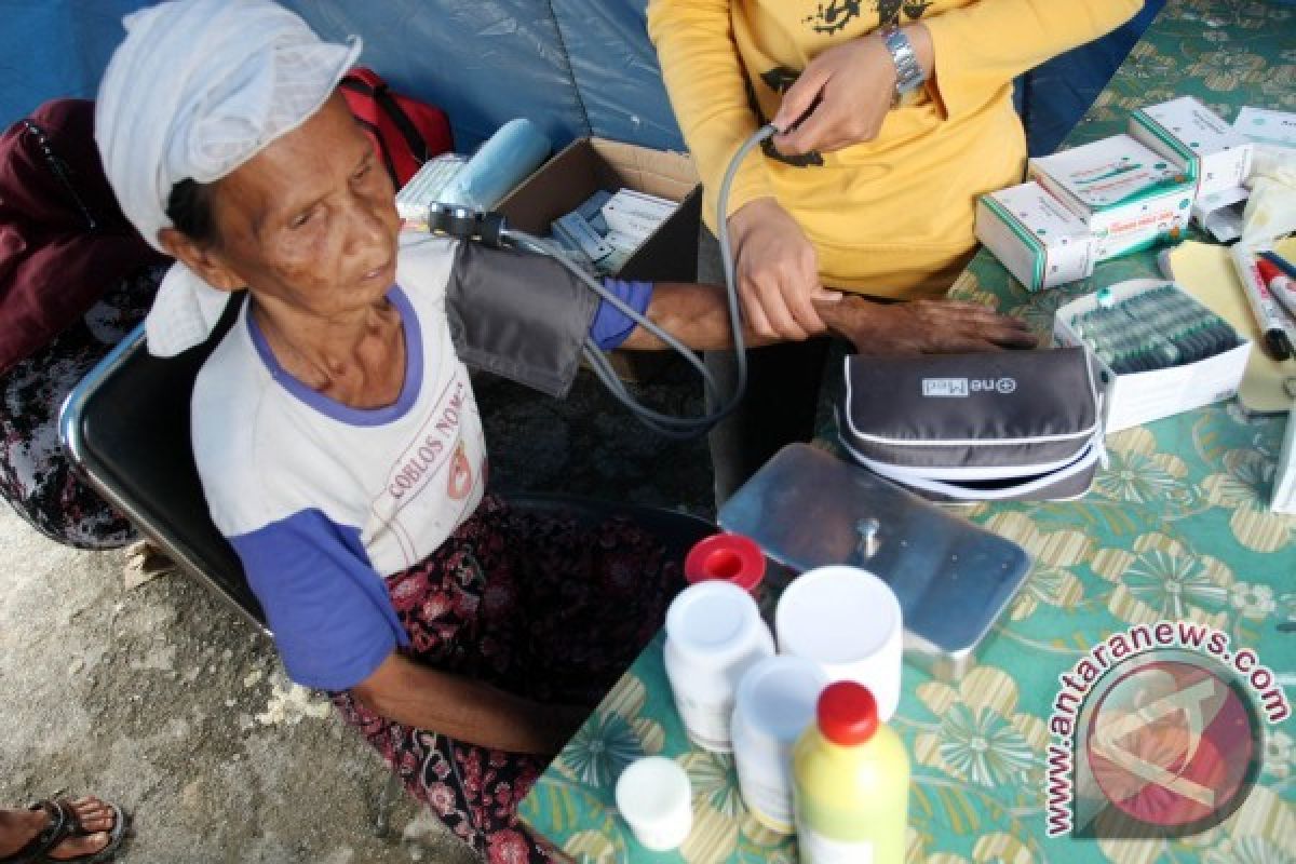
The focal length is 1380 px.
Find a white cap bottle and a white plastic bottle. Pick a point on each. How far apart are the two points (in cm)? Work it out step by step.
White cap bottle: pixel (772, 733), depth: about 78.7 cm
White plastic bottle: pixel (712, 657), depth: about 81.8 cm
Difference in the image plane: about 5.1 cm
Depth difference = 81.8 - 78.7 = 3.1 cm
Straight-line distance = sqrt(difference in the image plane^2 + depth difference^2) = sqrt(5.1^2 + 3.1^2) = 6.0 cm
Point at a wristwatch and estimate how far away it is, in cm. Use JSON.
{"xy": [902, 63], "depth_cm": 112.8}
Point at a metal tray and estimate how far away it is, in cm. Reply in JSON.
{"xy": [882, 545], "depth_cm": 95.2}
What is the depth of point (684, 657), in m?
0.826
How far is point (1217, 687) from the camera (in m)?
0.887
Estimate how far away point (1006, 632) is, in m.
0.928
